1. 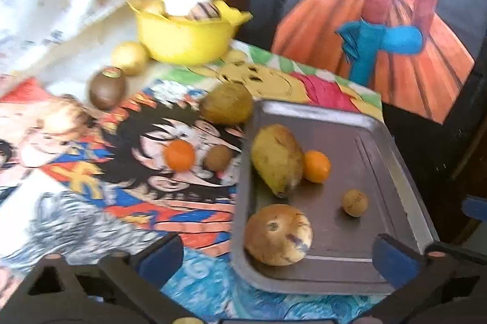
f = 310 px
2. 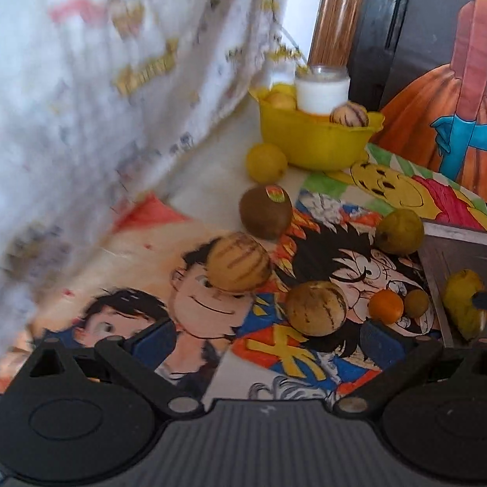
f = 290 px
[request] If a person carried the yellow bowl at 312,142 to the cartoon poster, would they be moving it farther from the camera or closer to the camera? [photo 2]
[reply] farther
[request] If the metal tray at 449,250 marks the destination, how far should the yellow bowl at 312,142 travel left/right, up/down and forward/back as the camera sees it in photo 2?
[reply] 18.9 centimeters right, 14.8 centimeters down and 3.3 centimeters back
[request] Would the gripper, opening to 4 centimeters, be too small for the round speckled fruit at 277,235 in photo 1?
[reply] yes
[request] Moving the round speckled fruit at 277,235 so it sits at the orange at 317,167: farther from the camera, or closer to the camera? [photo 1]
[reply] farther
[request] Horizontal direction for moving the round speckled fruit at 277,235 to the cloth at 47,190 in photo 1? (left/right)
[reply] left
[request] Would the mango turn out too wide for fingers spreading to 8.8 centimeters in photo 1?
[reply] no
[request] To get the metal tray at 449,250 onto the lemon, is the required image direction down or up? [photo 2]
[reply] up
